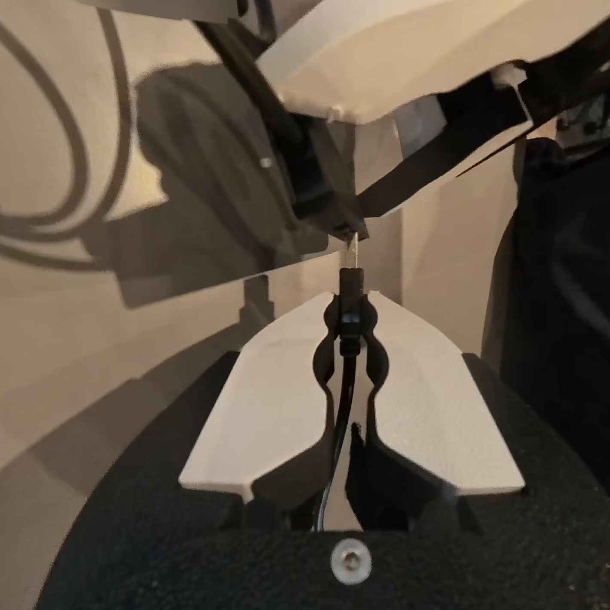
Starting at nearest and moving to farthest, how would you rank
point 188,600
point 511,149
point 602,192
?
point 188,600 < point 602,192 < point 511,149

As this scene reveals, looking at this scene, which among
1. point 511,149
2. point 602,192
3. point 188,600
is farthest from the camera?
point 511,149

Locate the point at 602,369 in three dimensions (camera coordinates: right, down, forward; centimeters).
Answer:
(20.8, 4.5, 21.4)

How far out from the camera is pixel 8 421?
0.13 m

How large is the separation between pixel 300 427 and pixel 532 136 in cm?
38.7

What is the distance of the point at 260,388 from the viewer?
0.280 ft

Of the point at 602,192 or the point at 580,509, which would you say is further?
the point at 602,192

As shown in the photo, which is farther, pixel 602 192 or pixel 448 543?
pixel 602 192

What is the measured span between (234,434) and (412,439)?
37 mm

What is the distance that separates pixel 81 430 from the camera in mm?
138

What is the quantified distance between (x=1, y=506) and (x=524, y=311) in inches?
12.82

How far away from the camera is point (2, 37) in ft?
0.40

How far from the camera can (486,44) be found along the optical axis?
0.07 metres

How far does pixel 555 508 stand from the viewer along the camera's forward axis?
53 millimetres

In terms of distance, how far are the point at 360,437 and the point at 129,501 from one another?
0.547 ft

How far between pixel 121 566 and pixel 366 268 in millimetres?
174

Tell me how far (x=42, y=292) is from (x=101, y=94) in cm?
7.2

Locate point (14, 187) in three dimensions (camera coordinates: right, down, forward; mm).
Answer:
(-90, -37, 125)

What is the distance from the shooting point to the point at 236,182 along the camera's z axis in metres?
0.16

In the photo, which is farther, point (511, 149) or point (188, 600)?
point (511, 149)

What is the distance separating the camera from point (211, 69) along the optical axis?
0.503 feet

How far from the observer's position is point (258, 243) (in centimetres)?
16.9

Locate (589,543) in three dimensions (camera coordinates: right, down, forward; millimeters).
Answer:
(46, 38, 48)
